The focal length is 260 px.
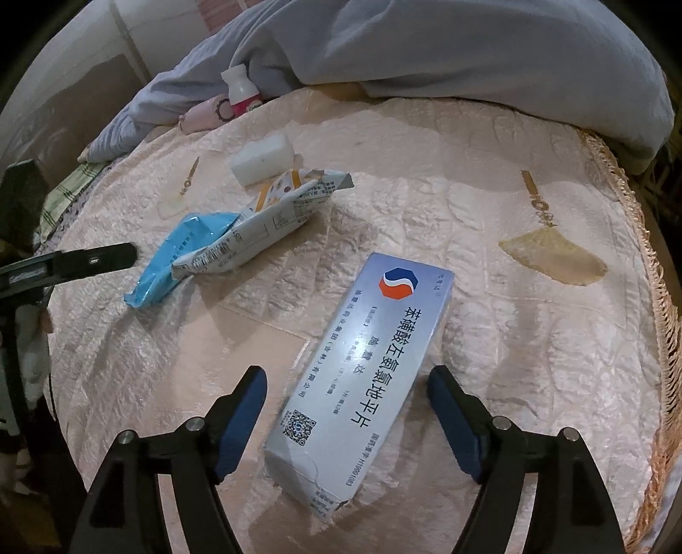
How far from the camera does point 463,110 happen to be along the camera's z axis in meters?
0.170

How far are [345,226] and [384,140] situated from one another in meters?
0.107

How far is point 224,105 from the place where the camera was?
319 millimetres

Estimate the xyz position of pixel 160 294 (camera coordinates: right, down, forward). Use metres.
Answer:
(-0.150, -0.007, 0.178)

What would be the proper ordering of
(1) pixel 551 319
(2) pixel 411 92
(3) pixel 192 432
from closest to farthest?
(3) pixel 192 432, (1) pixel 551 319, (2) pixel 411 92

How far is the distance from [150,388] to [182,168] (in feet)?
1.021

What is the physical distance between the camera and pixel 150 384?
0.492ft

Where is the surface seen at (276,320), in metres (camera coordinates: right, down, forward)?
(-0.039, 0.011, 0.151)

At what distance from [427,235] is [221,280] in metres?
0.147

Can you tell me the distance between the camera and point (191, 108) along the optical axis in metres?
0.334

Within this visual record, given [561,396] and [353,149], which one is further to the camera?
[353,149]

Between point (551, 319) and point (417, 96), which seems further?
point (417, 96)

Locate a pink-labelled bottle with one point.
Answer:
(243,92)

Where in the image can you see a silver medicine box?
(362, 375)

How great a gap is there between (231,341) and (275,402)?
0.052 m

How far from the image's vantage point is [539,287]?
4.40 inches

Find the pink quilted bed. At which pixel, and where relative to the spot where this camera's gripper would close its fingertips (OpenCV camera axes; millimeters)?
[426,205], offset (54, -101, 31)

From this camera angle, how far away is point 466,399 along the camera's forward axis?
3.20 inches

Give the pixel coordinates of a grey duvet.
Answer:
(469, 51)

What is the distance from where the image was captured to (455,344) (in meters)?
0.115

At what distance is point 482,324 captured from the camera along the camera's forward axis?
0.378 ft
